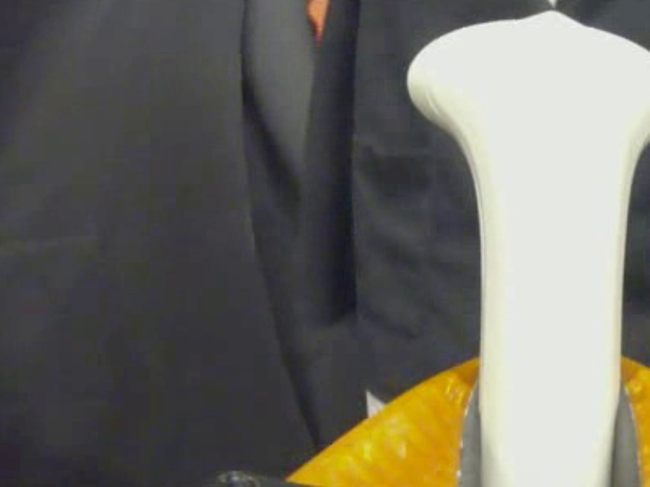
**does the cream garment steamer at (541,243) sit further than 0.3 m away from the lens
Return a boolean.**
False

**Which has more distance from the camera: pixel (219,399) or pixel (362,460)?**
pixel (219,399)

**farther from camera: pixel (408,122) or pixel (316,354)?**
pixel (316,354)

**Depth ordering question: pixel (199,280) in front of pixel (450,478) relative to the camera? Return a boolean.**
False

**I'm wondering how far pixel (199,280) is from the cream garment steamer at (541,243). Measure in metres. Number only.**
0.97

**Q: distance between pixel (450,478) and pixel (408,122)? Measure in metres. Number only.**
0.31

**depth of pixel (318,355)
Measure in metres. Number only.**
1.25

